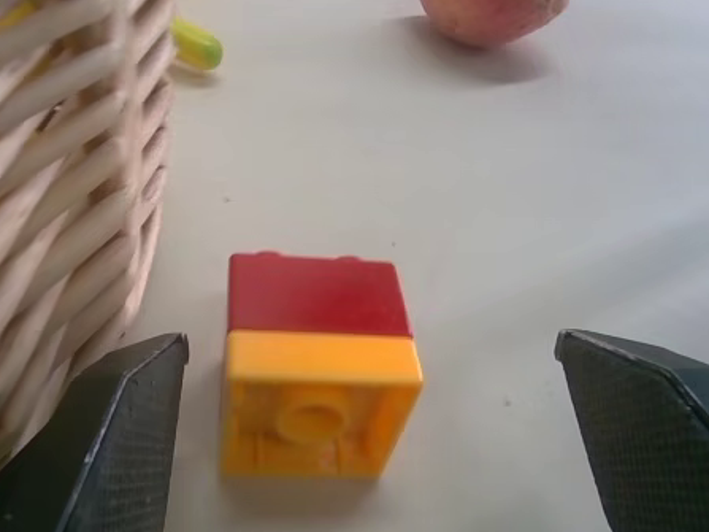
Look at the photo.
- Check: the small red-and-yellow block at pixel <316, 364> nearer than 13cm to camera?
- Yes
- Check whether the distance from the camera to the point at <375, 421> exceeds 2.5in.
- Yes
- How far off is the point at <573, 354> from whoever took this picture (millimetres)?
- 105mm
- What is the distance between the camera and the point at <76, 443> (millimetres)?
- 61mm
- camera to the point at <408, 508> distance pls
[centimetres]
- 11.5cm
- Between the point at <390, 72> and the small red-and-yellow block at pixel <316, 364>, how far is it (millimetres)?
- 171mm
